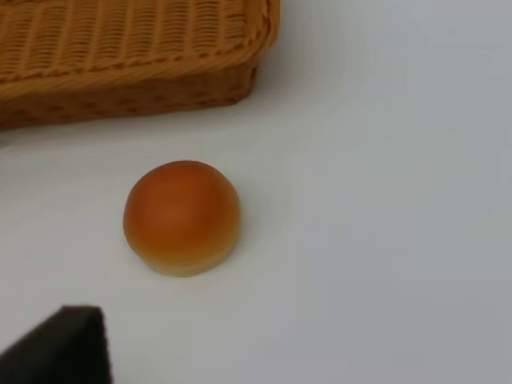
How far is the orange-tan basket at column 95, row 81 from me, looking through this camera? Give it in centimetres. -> I'd say 47.6 centimetres.
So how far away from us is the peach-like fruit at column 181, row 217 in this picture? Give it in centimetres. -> Somewhere near 42.2 centimetres.
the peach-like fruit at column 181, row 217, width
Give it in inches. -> Somewhere near 2.6 inches.
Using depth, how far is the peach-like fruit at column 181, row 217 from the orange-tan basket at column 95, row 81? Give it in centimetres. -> My estimate is 11.6 centimetres.
